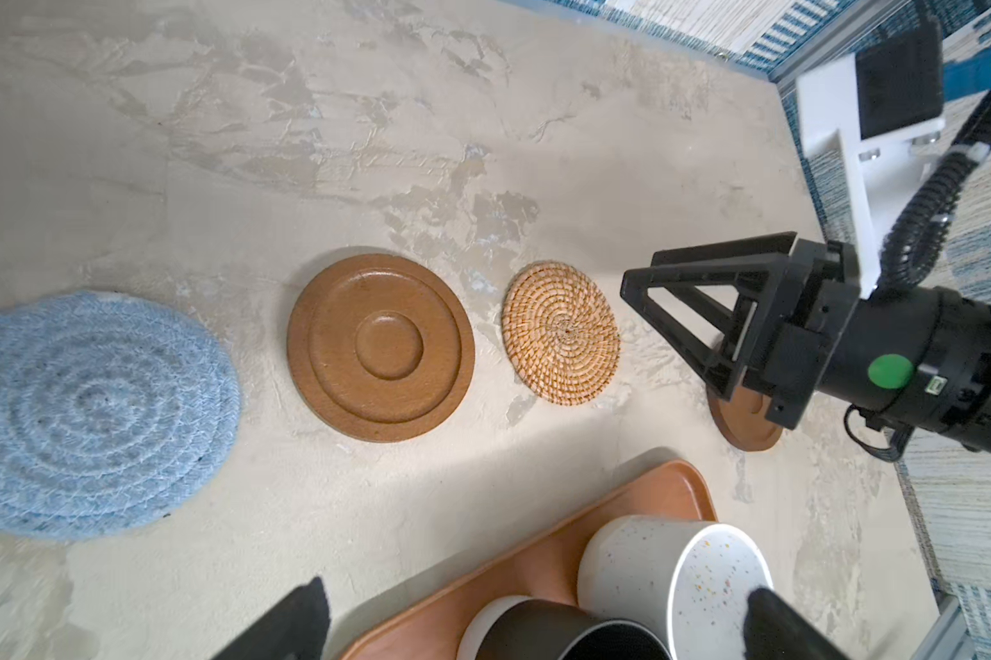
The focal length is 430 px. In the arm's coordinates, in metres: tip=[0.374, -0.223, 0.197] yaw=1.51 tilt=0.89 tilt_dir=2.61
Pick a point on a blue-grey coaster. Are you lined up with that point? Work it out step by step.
Blue-grey coaster: at (94, 397)
Spot straight below the gripper: (376, 551)
Gap right in the image ≈ -0.131 m
Gap up in the image ≈ 0.067 m
Image right, in the arm's axes = (cos(yaw), sin(yaw)) = (cos(1.51), sin(1.51)) = (0.061, 0.998)
Image up, in the arm's axes = (-sin(yaw), cos(yaw)) = (-0.998, 0.061)
Move = gap right · image right + gap up · image up = -0.131 · (0.061, 0.998) + 0.067 · (-0.998, 0.061) = (-0.075, -0.127) m
Goal = tip + move = (0.374, -0.223) + (-0.075, -0.127) = (0.299, -0.350) m
Length of the move = √((-0.075)² + (-0.127)²) = 0.147 m
Lined up (within 0.02 m)? 0.147 ≥ 0.02, so no
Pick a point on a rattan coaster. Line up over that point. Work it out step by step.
Rattan coaster: at (560, 330)
Spot straight below the gripper: (376, 551)
Gap right in the image ≈ 0.120 m
Gap up in the image ≈ 0.145 m
Image right, in the arm's axes = (cos(yaw), sin(yaw)) = (cos(1.51), sin(1.51)) = (0.061, 0.998)
Image up, in the arm's axes = (-sin(yaw), cos(yaw)) = (-0.998, 0.061)
Move = gap right · image right + gap up · image up = 0.120 · (0.061, 0.998) + 0.145 · (-0.998, 0.061) = (-0.137, 0.129) m
Goal = tip + move = (0.374, -0.223) + (-0.137, 0.129) = (0.237, -0.094) m
Length of the move = √((-0.137)² + 0.129²) = 0.188 m
Lined up before moving (within 0.02 m)? 0.188 ≥ 0.02, so no
